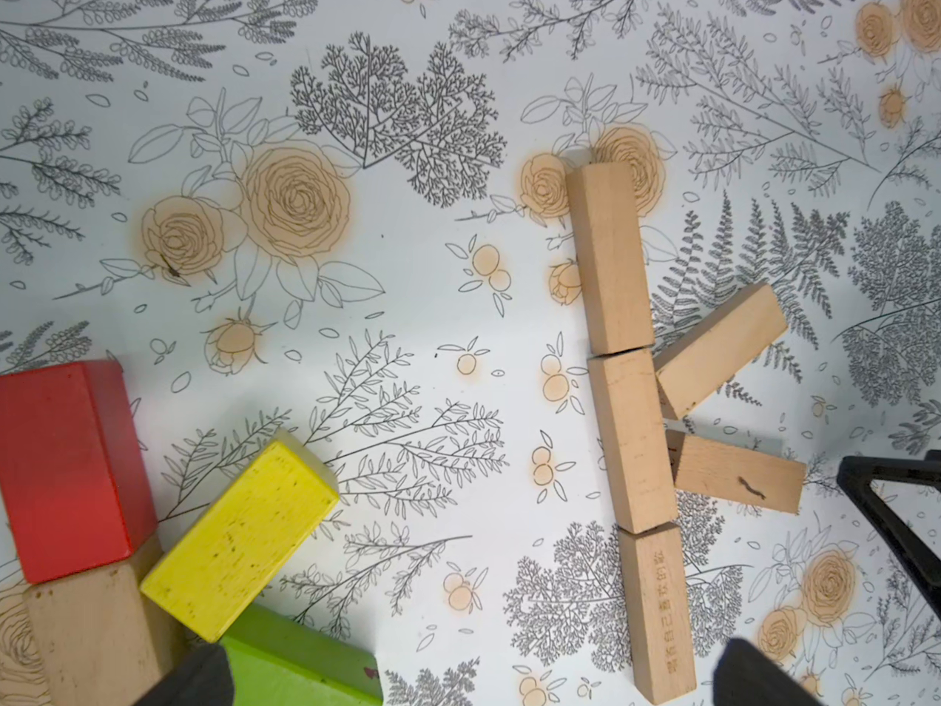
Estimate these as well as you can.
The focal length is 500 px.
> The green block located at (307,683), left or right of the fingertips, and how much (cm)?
5.3 centimeters to the left.
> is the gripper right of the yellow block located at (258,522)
Yes.
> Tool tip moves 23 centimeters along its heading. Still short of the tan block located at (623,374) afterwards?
No.
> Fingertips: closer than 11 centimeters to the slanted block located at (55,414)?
No.
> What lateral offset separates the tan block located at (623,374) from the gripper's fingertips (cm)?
6.9 centimeters to the right.
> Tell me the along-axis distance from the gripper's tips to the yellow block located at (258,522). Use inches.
Around 2.5 inches.
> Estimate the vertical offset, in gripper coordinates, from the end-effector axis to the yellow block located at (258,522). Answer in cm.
2.3 centimeters down.
